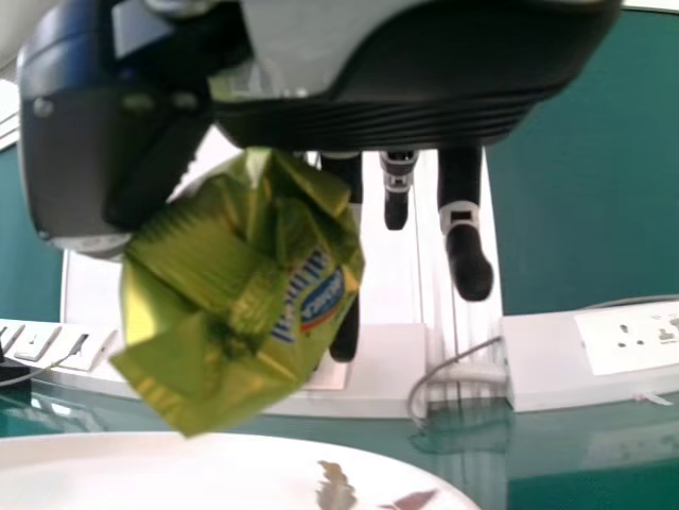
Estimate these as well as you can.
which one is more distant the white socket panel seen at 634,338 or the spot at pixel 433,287 The spot at pixel 433,287
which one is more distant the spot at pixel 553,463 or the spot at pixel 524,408 The spot at pixel 524,408
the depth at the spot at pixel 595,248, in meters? 0.489 meters
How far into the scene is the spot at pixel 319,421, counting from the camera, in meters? 0.427 meters
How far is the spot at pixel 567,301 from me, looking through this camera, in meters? 0.488 meters
